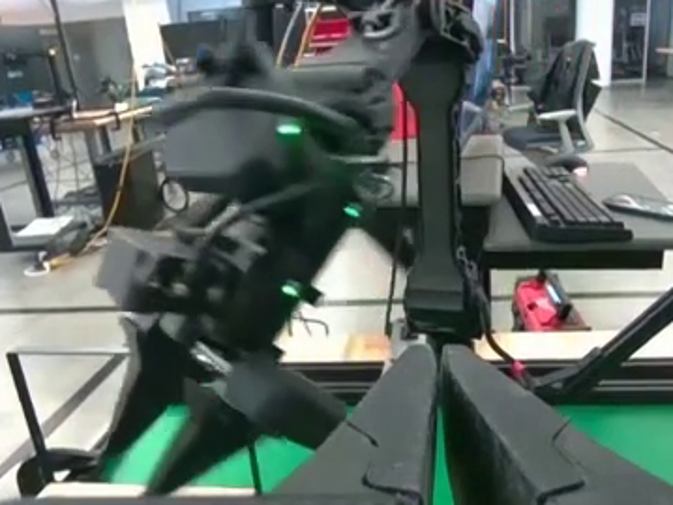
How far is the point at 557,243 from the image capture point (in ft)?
3.268

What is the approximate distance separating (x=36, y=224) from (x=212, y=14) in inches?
88.32

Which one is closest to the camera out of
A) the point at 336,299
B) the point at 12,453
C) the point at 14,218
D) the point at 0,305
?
the point at 12,453

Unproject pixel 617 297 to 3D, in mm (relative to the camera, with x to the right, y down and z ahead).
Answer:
(1336, 213, 2779)

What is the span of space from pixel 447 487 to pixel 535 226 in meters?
0.585

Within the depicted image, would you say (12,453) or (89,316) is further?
(89,316)

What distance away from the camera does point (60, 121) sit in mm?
4367

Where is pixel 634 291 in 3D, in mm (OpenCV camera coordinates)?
(1436, 189, 2812)

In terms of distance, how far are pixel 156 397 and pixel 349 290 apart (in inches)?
111.69

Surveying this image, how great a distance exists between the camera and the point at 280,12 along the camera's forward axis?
1.104 m

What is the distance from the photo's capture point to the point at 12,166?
18.068ft

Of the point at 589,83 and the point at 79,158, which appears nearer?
the point at 589,83

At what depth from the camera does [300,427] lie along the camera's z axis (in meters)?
0.290

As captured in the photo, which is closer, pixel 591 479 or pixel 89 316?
pixel 591 479

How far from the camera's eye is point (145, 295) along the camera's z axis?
31.1 cm

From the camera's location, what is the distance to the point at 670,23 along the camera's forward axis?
4520mm

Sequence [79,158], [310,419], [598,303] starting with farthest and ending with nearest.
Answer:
[79,158] → [598,303] → [310,419]

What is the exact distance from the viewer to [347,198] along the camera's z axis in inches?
13.46

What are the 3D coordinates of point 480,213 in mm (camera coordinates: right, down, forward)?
(254, -69, 1050)

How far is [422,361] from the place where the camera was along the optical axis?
95 mm

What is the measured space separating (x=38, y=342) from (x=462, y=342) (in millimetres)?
2913

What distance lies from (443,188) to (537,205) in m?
0.561

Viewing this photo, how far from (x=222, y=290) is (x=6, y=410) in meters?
2.580
